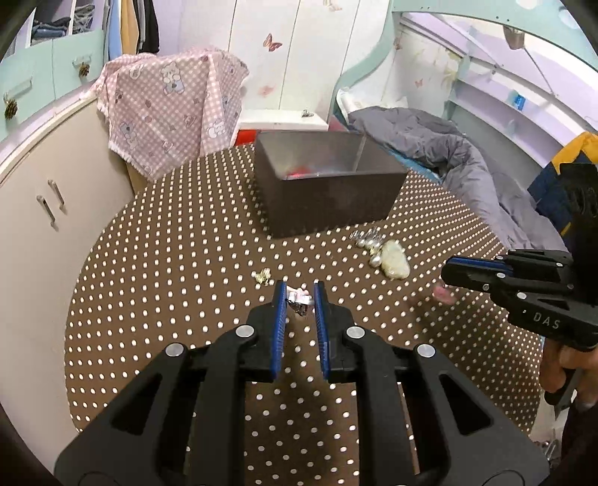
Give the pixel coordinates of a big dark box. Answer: <329, 198>
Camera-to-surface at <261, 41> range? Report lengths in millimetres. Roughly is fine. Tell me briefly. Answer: It's 1073 mm away.
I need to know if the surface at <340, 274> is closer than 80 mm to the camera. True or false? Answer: False
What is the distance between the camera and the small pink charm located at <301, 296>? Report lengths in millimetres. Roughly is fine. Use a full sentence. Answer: The camera is 126 mm from the small pink charm located at <301, 296>.
